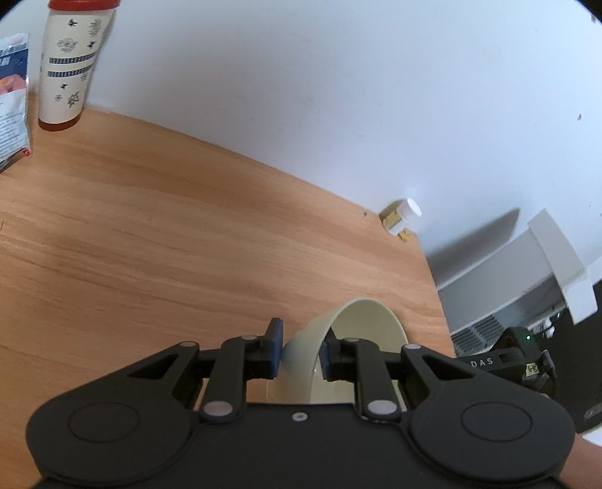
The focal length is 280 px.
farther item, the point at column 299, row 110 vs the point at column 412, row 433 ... point at column 299, row 110
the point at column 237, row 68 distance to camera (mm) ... 277
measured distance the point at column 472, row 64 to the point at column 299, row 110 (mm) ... 264
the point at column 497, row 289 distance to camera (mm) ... 486
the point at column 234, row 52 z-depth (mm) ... 259
